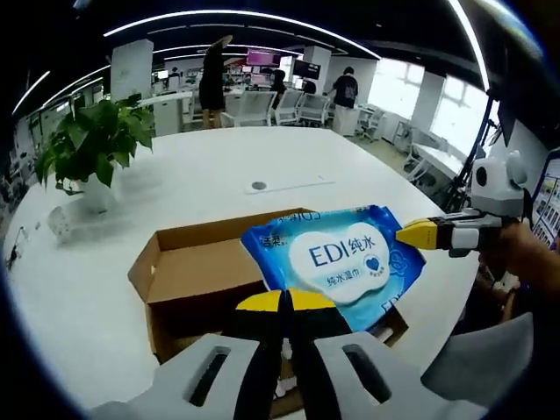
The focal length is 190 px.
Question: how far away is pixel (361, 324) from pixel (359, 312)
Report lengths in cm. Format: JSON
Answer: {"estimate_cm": 1.1}

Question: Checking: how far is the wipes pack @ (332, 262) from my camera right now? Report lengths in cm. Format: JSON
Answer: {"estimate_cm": 14.5}

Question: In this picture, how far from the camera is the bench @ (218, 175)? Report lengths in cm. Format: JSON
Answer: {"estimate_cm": 52.9}

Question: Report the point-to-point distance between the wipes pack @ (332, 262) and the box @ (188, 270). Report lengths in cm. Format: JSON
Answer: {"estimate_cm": 19.6}

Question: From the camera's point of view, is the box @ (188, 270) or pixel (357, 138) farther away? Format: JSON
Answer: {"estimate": "pixel (357, 138)"}

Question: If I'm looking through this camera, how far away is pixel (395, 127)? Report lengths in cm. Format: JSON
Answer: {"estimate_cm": 405.7}

